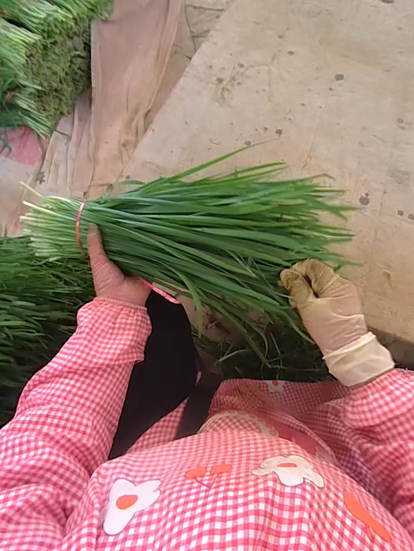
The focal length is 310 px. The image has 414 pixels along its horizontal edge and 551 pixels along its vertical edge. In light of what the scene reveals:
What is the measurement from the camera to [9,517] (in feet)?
0.680

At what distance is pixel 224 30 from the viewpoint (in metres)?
0.709

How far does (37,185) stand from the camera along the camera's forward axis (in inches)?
38.81

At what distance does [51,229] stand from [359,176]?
527mm

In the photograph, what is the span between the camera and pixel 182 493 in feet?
0.658

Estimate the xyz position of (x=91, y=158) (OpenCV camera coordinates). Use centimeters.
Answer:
(-38.3, -39.0, 103.0)

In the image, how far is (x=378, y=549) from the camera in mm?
186

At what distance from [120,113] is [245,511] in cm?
122.0

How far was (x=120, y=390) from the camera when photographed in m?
0.356

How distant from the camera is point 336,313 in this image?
1.039 ft

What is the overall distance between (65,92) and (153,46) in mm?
432

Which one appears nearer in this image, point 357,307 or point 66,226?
point 357,307

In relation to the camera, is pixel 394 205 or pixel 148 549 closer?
pixel 148 549

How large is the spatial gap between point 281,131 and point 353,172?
0.510ft

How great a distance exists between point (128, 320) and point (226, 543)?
0.808ft

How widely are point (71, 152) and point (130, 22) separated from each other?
1.816ft

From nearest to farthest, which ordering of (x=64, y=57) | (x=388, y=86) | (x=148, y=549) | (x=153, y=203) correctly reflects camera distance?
(x=148, y=549)
(x=153, y=203)
(x=388, y=86)
(x=64, y=57)

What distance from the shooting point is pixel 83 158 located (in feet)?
3.385

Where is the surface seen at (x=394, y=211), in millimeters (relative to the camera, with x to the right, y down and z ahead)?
(325, -111, 537)

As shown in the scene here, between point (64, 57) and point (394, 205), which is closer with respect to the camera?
point (394, 205)

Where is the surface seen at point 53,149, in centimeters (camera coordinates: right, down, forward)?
(-51.9, -42.7, 104.6)

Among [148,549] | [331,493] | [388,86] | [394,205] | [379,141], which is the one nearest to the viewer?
[148,549]

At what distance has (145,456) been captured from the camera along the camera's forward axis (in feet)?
0.872
